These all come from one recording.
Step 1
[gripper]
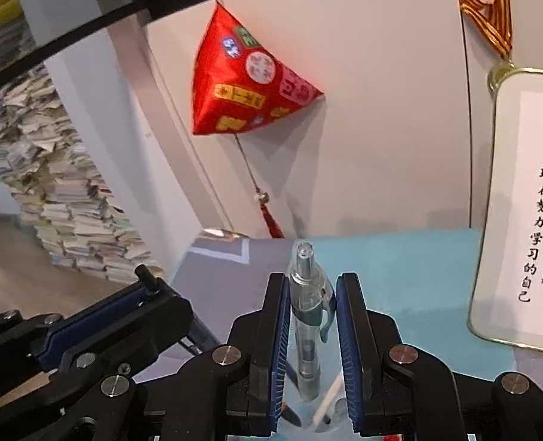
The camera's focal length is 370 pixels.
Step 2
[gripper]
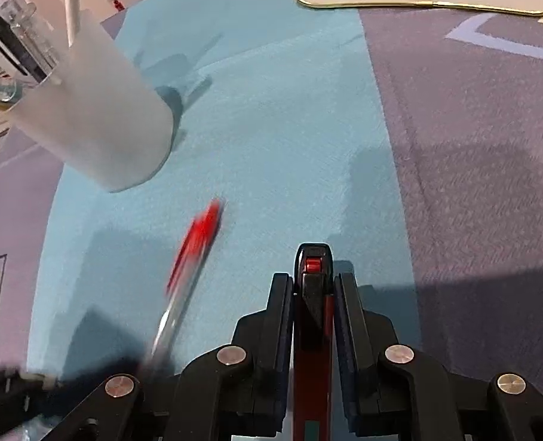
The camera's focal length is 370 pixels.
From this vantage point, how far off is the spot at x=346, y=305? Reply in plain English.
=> From the look of it, the spot at x=346, y=305 is 10.0 centimetres from the camera.
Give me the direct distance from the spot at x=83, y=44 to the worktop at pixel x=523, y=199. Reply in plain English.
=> Measured in 3D, the distance from the spot at x=83, y=44 to the worktop at pixel x=523, y=199 is 22.0 centimetres.
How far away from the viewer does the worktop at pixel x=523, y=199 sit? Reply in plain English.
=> The worktop at pixel x=523, y=199 lies at roughly 13.0 centimetres from the camera.
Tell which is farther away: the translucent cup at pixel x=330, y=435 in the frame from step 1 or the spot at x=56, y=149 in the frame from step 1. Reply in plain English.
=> From the camera's viewpoint, the farther of the translucent cup at pixel x=330, y=435 in the frame from step 1 and the spot at x=56, y=149 in the frame from step 1 is the spot at x=56, y=149 in the frame from step 1.
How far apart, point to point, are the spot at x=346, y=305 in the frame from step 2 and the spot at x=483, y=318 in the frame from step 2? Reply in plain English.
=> Straight-line distance, the spot at x=346, y=305 in the frame from step 2 to the spot at x=483, y=318 in the frame from step 2: 6.5 centimetres.
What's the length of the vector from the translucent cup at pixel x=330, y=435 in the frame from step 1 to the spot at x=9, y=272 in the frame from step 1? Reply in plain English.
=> The distance separating the translucent cup at pixel x=330, y=435 in the frame from step 1 and the spot at x=9, y=272 in the frame from step 1 is roughly 224.6 centimetres.
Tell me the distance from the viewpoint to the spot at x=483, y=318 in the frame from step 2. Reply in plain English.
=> Measured from the camera, the spot at x=483, y=318 in the frame from step 2 is 12.1 centimetres away.
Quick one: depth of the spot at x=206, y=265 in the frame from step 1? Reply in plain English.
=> The range from the camera to the spot at x=206, y=265 in the frame from step 1 is 51.0 centimetres.
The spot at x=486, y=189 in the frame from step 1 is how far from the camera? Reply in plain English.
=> The estimated depth of the spot at x=486, y=189 in the frame from step 1 from the camera is 57.1 centimetres.
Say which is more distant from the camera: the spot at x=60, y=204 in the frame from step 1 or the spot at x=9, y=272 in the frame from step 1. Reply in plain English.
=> As for the spot at x=60, y=204 in the frame from step 1 and the spot at x=9, y=272 in the frame from step 1, the farther away is the spot at x=9, y=272 in the frame from step 1.
